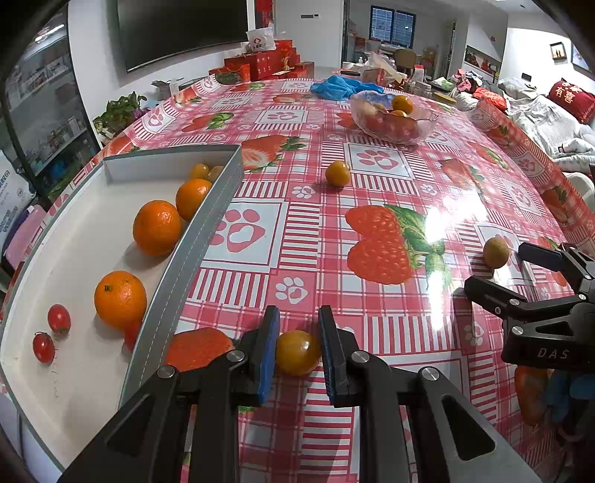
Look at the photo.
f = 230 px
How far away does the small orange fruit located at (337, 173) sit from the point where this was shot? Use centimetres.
I'd estimate 18.9 centimetres.
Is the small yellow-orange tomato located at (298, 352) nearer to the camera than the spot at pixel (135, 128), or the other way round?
That would be the small yellow-orange tomato located at (298, 352).
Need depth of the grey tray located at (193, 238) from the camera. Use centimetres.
Somewhere near 13.3 centimetres.
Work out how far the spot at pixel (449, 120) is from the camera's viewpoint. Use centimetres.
Its depth is about 38.2 centimetres.
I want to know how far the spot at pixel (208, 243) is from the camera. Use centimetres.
Roughly 16.0 centimetres from the viewpoint.
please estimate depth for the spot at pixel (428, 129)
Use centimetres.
The spot at pixel (428, 129) sits about 23.0 centimetres away.
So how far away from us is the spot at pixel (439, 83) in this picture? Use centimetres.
It's roughly 167.8 centimetres from the lens.
